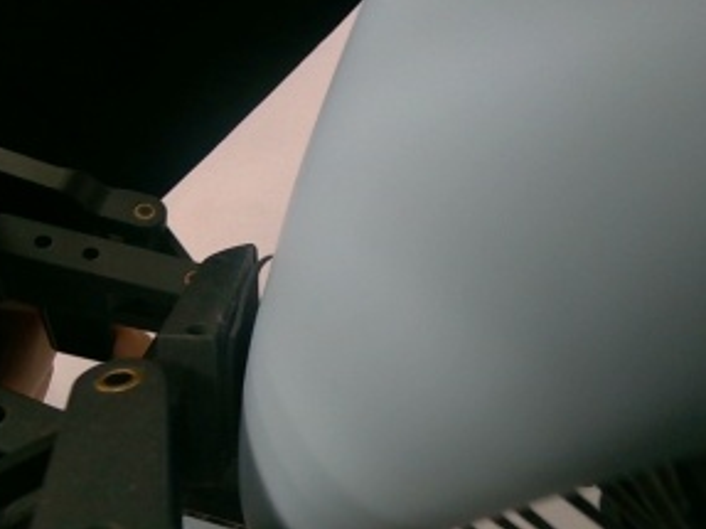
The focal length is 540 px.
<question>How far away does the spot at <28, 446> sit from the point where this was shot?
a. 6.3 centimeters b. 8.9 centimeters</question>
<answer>a</answer>
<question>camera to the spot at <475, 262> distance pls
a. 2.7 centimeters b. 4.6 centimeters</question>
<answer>b</answer>
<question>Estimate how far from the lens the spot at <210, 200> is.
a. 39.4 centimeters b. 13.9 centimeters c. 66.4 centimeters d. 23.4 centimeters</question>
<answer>a</answer>
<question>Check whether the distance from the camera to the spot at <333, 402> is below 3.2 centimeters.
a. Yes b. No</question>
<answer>b</answer>
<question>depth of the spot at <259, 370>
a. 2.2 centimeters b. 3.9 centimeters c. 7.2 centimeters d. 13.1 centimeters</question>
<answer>c</answer>
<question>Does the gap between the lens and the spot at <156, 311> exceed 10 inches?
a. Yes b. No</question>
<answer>b</answer>
